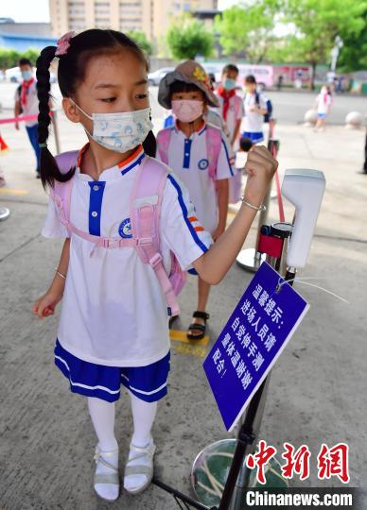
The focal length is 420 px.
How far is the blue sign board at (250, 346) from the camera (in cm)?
97.4
